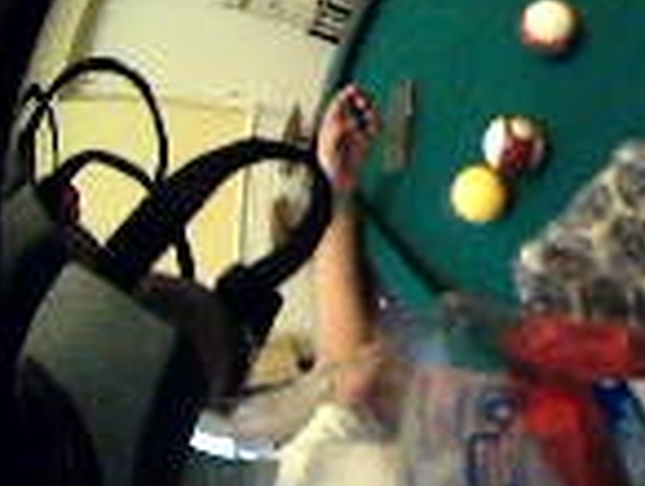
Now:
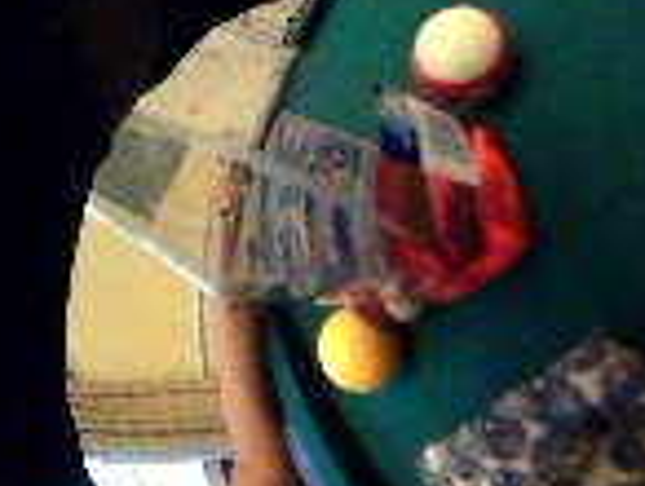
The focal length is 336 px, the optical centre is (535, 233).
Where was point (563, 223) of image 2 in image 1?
[602, 117]
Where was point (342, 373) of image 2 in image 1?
[472, 212]
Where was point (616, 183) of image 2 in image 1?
[628, 95]
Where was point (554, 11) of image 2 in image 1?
[590, 6]
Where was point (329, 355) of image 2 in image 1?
[462, 203]
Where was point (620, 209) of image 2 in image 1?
[631, 107]
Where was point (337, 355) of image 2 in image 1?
[469, 201]
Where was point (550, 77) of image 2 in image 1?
[590, 44]
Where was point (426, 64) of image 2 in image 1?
[522, 37]
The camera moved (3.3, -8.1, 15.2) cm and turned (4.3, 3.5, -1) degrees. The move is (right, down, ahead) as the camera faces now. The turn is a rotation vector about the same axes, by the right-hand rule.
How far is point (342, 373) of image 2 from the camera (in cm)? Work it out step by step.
Same point in image 1: (472, 212)
Lens distortion: too large to triangulate
Estimated depth ~ 17.2 cm
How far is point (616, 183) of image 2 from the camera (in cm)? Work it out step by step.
Same point in image 1: (628, 95)
Lens distortion: too large to triangulate
Estimated depth ~ 15.2 cm
